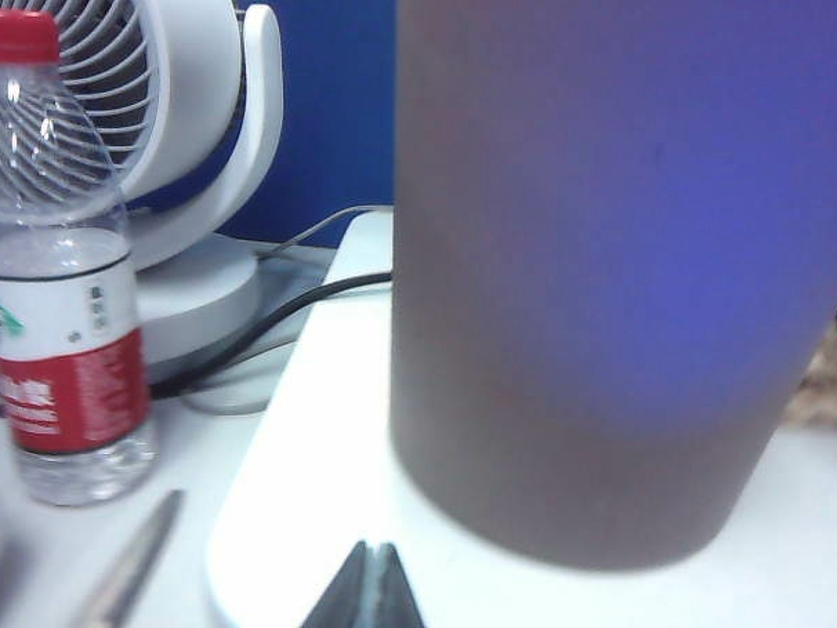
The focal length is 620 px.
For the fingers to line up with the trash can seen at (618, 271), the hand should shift 2.5 inches to the right.
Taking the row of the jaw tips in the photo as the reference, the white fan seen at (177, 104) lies above it.
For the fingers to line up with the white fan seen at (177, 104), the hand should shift 5.3 inches to the left.
